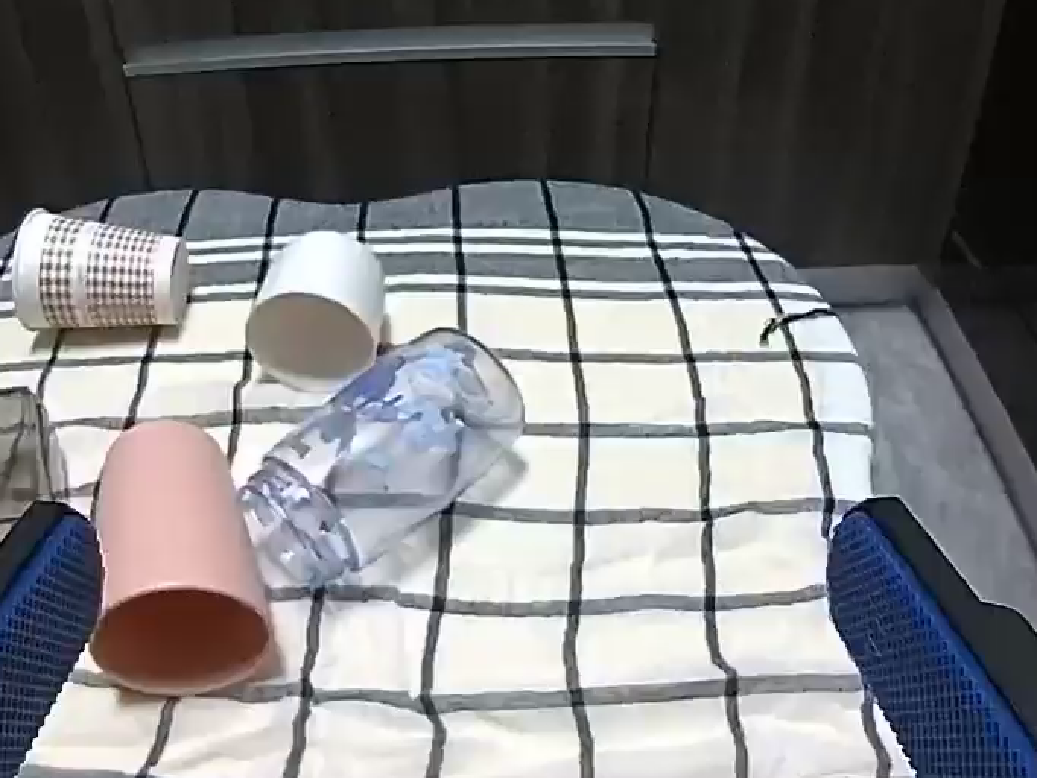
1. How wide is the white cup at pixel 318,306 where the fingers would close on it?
0.064 metres
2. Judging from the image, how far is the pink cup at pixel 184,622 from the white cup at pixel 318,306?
0.169 metres
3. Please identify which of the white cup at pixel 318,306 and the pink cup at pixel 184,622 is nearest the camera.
the pink cup
